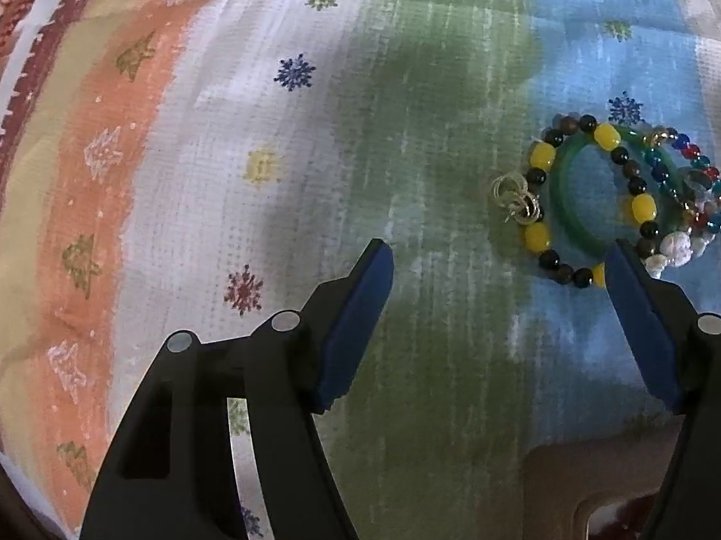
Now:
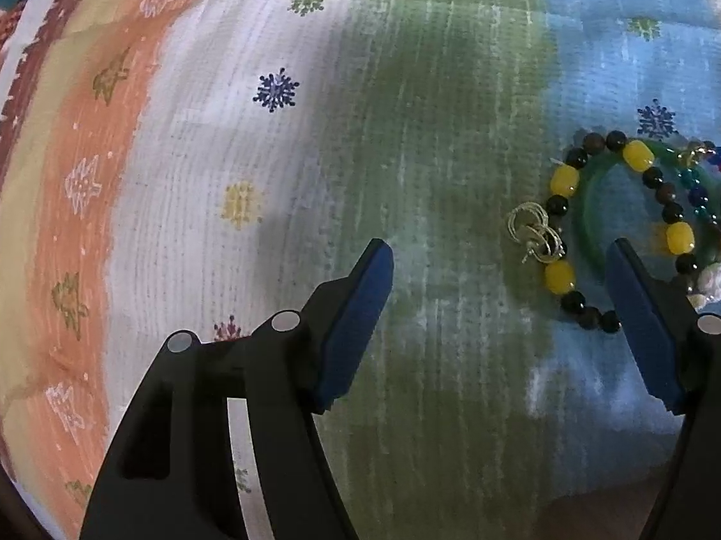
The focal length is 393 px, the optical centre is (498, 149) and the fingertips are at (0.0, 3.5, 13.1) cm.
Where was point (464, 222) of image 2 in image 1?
[456, 188]
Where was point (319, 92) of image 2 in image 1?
[332, 76]
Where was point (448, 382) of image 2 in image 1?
[438, 324]
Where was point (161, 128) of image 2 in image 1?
[186, 102]
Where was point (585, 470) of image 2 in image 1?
[562, 417]
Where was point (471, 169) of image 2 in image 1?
[464, 144]
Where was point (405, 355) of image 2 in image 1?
[402, 299]
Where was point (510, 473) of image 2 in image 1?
[493, 415]
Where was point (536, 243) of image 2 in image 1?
[517, 205]
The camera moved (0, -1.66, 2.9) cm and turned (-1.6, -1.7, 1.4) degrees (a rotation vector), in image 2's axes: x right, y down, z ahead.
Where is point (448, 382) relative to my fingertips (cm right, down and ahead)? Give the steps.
Same point in image 1: (438, 324)
Lens distortion: too large to triangulate
Depth by eye: about 12.7 cm
Right of the camera: about -1.9 cm
Down from the camera: about 8.7 cm
From the fingertips = (right, down, depth) - fingertips = (-1.9, 8.7, 12.7) - (0.0, 3.5, 13.1) = (-1.9, 5.2, -0.4) cm
Between the fingers? no
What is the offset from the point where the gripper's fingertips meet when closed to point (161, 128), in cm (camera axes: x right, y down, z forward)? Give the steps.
Same point in image 1: (186, 102)
Lens distortion: too large to triangulate
Depth by eye: about 14.4 cm
Right of the camera: about -17.1 cm
Down from the camera: about -1.1 cm
From the fingertips = (right, down, depth) - fingertips = (-17.1, -1.1, 14.4) - (0.0, 3.5, 13.1) = (-17.1, -4.6, 1.3) cm
Between the fingers? no
